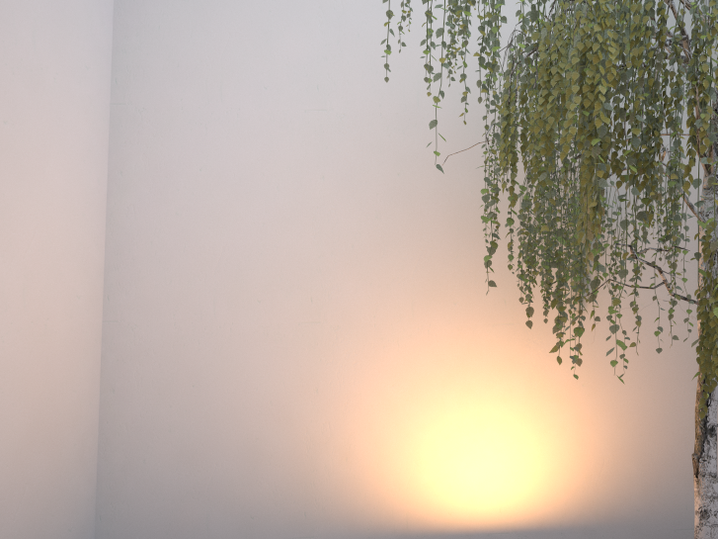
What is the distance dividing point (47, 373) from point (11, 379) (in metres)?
0.21

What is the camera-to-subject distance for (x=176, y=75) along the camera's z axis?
3820mm

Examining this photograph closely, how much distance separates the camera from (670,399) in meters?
3.30

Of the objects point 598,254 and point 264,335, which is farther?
point 264,335

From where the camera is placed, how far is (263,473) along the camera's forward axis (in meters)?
3.59

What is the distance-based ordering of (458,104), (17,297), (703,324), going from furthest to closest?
(458,104) > (17,297) > (703,324)

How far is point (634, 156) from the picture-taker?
2080 mm

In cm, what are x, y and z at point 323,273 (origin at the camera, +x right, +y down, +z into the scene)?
(-14, 2, 363)

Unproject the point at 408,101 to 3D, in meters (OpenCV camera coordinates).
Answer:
(0.20, -0.70, 3.63)

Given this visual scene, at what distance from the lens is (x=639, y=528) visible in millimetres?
3269

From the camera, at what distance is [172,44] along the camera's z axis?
384cm

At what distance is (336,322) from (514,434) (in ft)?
2.86

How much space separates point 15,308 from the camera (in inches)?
127

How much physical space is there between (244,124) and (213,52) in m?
0.32

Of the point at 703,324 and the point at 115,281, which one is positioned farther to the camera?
the point at 115,281

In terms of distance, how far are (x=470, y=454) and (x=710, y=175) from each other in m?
1.50

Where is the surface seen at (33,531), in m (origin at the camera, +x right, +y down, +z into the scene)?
(-1.07, 0.92, 3.29)

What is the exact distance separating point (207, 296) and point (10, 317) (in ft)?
2.39

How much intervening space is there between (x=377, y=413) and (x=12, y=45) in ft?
5.84

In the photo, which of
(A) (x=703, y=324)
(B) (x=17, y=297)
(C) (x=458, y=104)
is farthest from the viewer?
(C) (x=458, y=104)

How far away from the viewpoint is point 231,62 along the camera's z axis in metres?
3.78

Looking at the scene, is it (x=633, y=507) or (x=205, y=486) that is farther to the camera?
(x=205, y=486)

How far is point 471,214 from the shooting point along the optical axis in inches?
139
